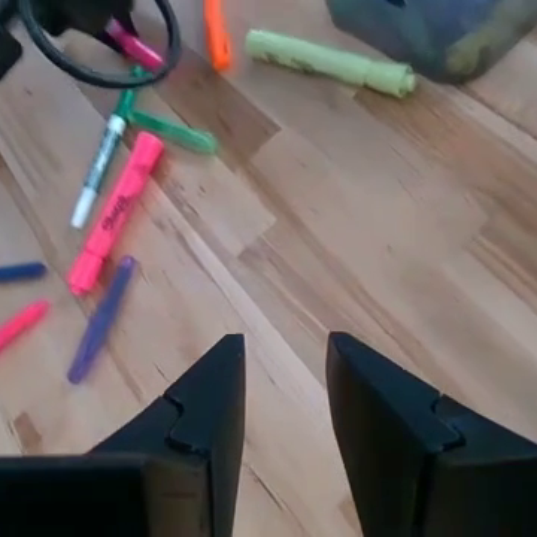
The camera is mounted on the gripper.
Would pushing the purple marker at [105, 315] to the left, as seen from the camera, move it toward the green marker at [191, 139]?
no
For an arm entering from the right edge of the camera's view, which of the purple marker at [105, 315] or the green marker at [191, 139] is first in line?
the green marker
To hold on to the glossy pink plastic marker at [148, 148] with a single half-width crop, which side should I cut away, left or right?
right
To approach the glossy pink plastic marker at [148, 148] from its side facing toward the gripper, should you come in from the right or left, in the camera's view?
right
